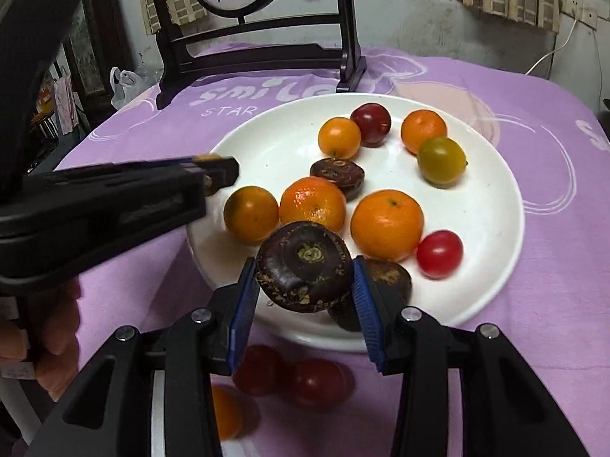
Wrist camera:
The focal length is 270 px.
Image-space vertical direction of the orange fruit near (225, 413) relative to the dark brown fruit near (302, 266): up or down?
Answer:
down
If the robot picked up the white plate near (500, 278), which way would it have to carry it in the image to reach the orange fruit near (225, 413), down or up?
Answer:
down
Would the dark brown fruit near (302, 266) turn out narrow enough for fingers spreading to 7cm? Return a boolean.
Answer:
true
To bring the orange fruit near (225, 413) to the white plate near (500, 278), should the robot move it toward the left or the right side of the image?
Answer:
right
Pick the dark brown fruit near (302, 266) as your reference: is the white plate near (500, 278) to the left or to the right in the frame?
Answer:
right
